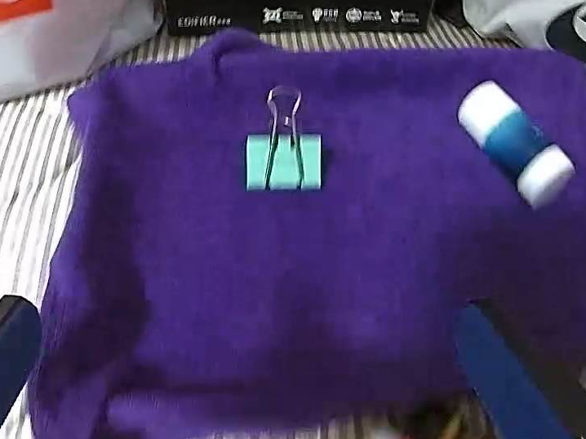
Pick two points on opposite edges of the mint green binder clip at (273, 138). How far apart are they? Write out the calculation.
Physical size ≈ 4.0 cm
Opposite edges: (247, 138), (320, 138)
Size in the image = 320 - 247 = 73 px
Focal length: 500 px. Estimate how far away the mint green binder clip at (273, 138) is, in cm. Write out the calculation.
Depth = focal length × physical size / size in the image = 500 × 4.0 / 73 = 27.4 cm
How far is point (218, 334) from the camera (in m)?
0.225
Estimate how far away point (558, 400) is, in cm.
6.5
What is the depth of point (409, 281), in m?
0.240
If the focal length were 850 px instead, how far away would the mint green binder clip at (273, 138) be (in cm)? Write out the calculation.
Depth = focal length × physical size / size in the image = 850 × 4.0 / 73 = 46.6 cm
